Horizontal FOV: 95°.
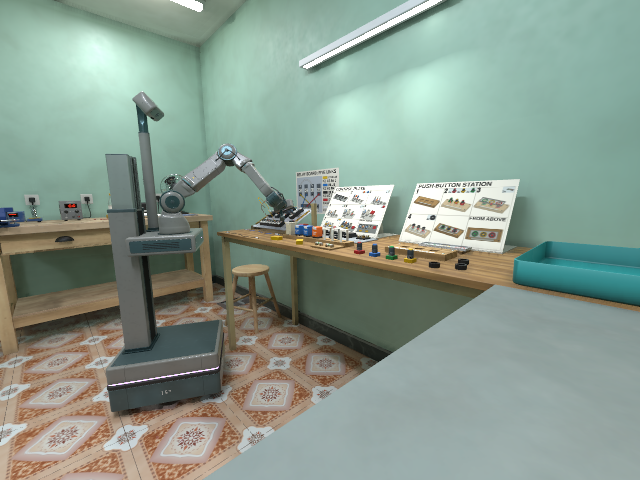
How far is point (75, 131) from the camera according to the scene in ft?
8.23

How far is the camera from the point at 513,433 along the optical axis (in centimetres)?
26.7

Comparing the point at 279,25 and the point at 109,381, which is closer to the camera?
the point at 109,381

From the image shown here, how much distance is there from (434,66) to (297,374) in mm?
1740

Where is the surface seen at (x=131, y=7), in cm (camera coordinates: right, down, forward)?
(-158.0, -194.9, 244.3)

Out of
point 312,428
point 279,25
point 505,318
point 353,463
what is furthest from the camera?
point 279,25

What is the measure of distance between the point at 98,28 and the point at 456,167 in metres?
3.21

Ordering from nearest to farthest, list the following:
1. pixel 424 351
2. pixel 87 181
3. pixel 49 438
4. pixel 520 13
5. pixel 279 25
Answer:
pixel 424 351 < pixel 520 13 < pixel 49 438 < pixel 279 25 < pixel 87 181

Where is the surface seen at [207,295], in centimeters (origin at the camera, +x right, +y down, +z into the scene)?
(-109.9, 54.2, 284.6)

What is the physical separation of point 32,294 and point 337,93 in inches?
114.77

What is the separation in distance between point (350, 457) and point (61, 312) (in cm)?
271.2

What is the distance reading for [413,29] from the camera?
1.40 metres

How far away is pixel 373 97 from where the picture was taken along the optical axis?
160.6 cm

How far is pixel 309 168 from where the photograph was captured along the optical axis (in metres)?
2.06

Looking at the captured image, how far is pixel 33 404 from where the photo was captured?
1.47 metres

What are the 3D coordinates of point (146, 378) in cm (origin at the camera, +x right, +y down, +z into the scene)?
(-82.0, 65.5, 137.8)

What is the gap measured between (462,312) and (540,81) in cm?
105.2

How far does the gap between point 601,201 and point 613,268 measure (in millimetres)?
317

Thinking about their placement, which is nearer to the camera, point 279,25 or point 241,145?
point 279,25

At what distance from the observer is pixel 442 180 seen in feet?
4.53

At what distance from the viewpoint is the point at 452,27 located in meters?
1.27

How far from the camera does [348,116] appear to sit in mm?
1748

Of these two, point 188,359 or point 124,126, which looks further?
point 124,126
